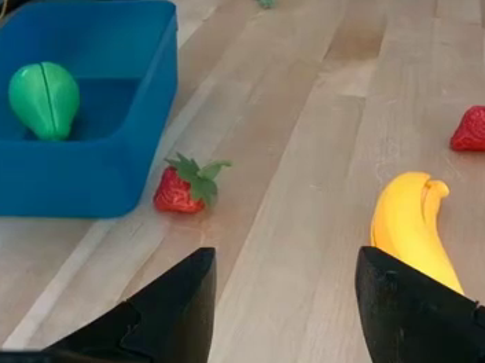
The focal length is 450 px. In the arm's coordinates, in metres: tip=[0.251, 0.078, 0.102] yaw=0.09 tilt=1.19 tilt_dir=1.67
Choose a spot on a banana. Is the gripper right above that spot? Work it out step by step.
Banana: pixel (412, 230)
Where the gripper would land: below the image
Offset right in the image ≈ 0.071 m
Offset up in the image ≈ 0.084 m
Image right, in the arm's axes = (cos(yaw), sin(yaw)) = (cos(0.09), sin(0.09)) = (0.996, 0.090)
Image up, in the arm's axes = (-sin(yaw), cos(yaw)) = (-0.090, 0.996)
Move = offset right × image right + offset up × image up = 0.071 × (0.996, 0.090) + 0.084 × (-0.090, 0.996) = (0.063, 0.090) m
Target = tip + move = (0.251, 0.078) + (0.063, 0.090) = (0.314, 0.168) m
Distance to move = √(0.063² + 0.090²) = 0.110 m
Lined up (within 0.02 m)? 0.110 ≥ 0.02, so no
